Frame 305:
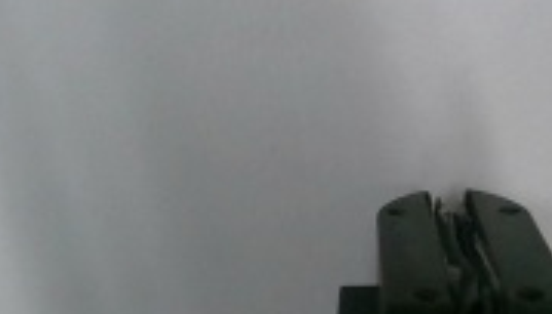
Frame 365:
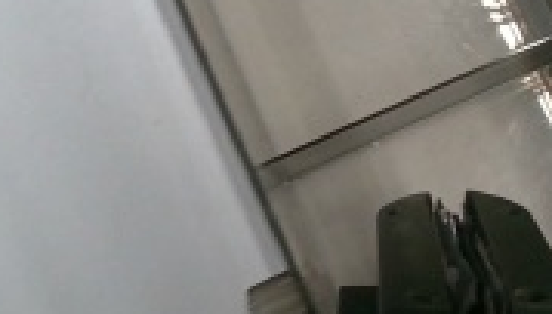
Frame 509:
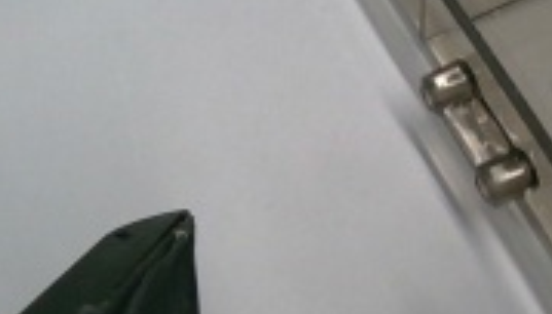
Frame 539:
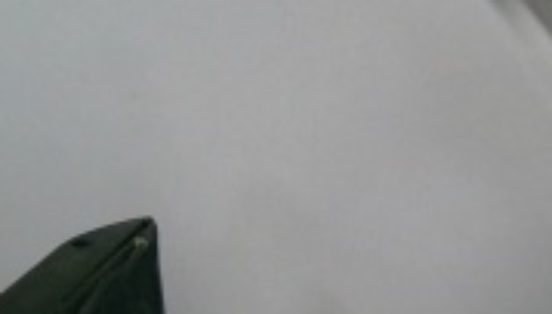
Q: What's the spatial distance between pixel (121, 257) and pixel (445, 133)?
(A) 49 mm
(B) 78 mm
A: B
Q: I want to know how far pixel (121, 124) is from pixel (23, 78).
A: 26 mm
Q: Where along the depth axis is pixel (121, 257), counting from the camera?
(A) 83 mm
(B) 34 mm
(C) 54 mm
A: A
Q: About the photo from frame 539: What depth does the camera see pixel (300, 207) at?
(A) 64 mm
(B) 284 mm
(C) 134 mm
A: C
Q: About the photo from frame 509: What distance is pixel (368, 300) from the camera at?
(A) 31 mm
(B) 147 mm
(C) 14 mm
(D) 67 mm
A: B
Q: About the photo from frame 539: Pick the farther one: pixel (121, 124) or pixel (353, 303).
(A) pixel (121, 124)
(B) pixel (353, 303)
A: A
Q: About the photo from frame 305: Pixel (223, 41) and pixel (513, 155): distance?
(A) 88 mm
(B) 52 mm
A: B
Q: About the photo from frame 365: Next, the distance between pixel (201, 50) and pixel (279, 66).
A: 17 mm
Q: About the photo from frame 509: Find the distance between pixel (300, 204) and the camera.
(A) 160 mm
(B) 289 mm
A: A
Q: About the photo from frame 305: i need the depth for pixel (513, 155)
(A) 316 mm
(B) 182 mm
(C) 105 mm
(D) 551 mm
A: C
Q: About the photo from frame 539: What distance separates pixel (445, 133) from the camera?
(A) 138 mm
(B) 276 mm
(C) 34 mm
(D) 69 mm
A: A
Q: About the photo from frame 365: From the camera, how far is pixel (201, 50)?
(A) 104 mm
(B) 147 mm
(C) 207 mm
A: B
